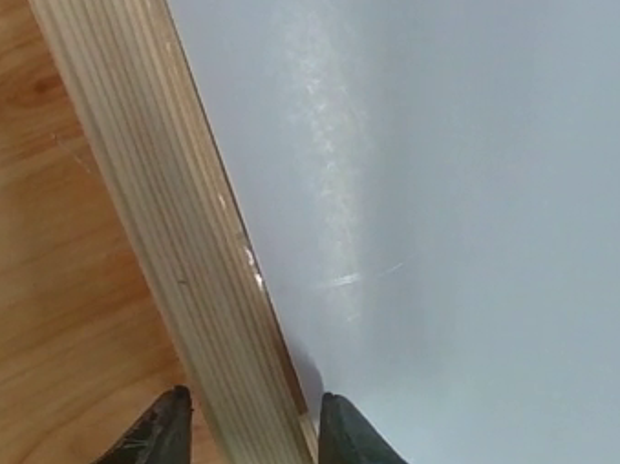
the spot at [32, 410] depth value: 146 mm
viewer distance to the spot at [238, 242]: 135 mm
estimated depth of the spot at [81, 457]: 151 mm
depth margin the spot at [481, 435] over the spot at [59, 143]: 38 mm
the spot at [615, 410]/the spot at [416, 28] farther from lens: the spot at [615, 410]
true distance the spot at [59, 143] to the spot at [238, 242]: 34 mm
